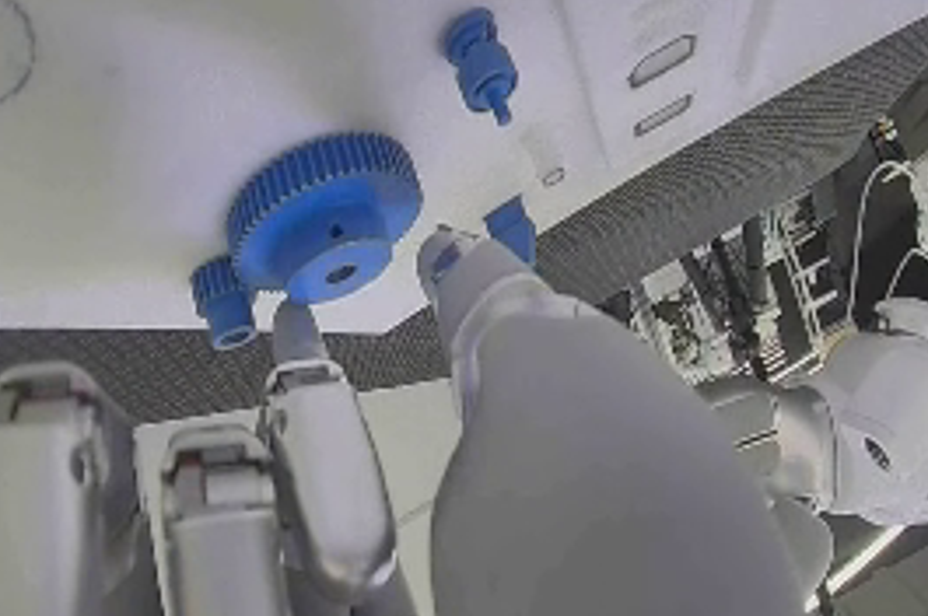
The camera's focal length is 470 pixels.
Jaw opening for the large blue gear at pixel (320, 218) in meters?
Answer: 0.055 meters
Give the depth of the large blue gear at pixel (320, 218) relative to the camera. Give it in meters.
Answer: 0.124 meters
